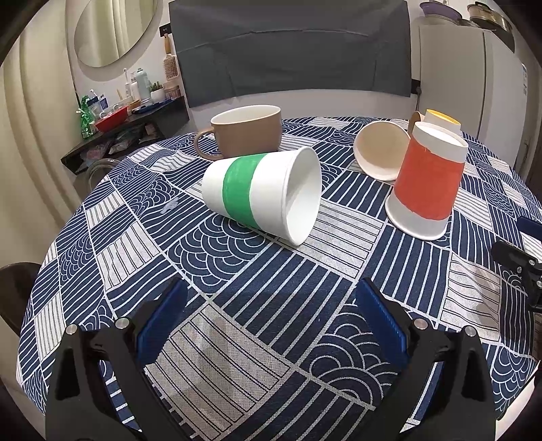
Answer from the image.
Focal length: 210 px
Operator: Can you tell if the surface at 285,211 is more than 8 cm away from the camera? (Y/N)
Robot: Y
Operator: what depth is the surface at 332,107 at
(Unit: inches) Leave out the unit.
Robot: 34.7
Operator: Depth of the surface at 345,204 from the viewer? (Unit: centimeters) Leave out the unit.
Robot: 20.6
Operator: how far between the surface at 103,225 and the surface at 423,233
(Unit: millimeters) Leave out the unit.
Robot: 381
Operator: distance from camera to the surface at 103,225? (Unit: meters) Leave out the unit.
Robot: 0.225
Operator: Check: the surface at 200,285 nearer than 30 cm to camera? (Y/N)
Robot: Y
